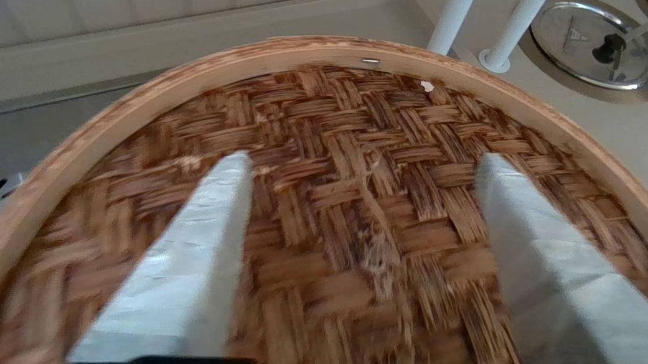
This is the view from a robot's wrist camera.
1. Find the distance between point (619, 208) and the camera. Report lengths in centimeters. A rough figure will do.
Approximately 18 cm
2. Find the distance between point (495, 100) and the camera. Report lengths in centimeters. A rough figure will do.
Approximately 21 cm
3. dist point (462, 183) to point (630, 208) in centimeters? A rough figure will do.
Approximately 8 cm
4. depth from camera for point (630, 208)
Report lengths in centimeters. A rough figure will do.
Approximately 18 cm
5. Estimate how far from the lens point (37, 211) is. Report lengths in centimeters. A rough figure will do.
Approximately 15 cm
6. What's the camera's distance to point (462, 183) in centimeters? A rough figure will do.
Approximately 18 cm
